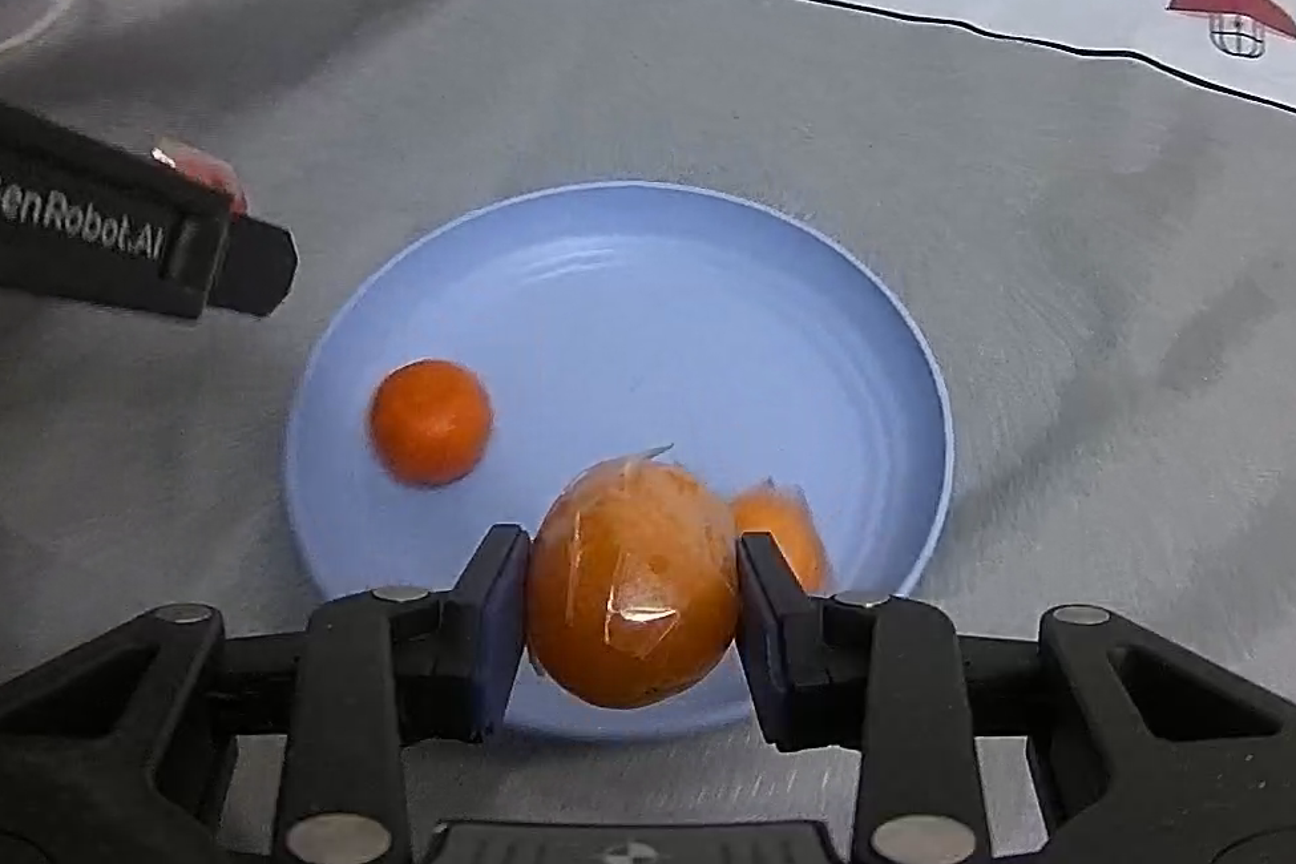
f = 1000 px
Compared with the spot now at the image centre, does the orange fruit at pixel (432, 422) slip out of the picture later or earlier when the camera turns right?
Earlier

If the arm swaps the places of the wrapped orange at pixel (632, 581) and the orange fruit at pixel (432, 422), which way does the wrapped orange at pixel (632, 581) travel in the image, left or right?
Left

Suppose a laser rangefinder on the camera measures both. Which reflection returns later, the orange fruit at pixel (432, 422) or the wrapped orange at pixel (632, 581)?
The orange fruit

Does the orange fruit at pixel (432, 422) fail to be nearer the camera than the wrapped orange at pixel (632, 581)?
Yes

